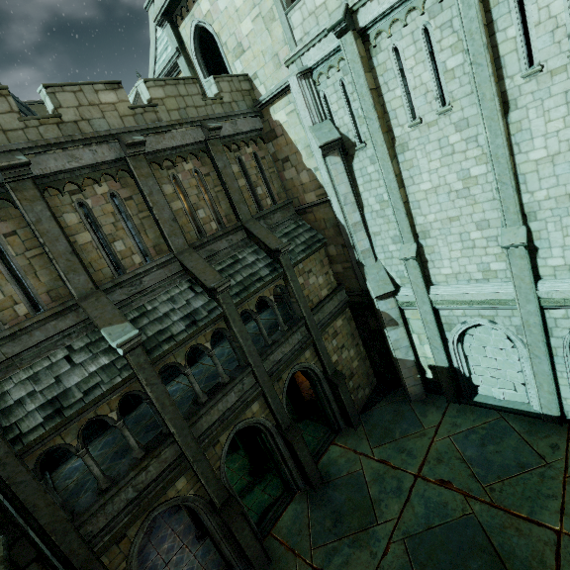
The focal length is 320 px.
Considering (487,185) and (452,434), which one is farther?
(452,434)

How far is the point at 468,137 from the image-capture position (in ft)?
31.5

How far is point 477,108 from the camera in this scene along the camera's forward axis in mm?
8729

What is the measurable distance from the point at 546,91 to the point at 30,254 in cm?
1442

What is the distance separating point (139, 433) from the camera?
12.2 m

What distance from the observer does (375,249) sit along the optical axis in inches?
531

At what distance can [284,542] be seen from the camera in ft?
38.1

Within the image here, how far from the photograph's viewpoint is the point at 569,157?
8.28 metres

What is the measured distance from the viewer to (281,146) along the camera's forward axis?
14229mm

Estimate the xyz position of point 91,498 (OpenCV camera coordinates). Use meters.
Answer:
(-4.93, 5.42, 8.42)

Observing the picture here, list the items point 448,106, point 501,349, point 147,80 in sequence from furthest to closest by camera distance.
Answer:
point 501,349
point 147,80
point 448,106

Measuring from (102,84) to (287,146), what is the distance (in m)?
7.21

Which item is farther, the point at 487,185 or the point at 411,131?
the point at 411,131

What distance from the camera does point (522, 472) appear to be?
10489mm

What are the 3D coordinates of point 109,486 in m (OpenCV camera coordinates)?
(-4.56, 5.22, 8.57)

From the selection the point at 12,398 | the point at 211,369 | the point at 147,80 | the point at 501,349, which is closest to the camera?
the point at 12,398

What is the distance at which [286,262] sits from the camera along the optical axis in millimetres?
12826

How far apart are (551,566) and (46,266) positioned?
15.5 m

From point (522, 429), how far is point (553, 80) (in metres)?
11.5

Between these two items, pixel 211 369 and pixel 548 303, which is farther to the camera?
pixel 211 369

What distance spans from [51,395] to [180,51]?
51.1ft

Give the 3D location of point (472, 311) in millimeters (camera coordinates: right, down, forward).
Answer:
(7058, 963, 11787)

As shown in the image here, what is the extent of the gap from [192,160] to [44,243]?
18.7 feet
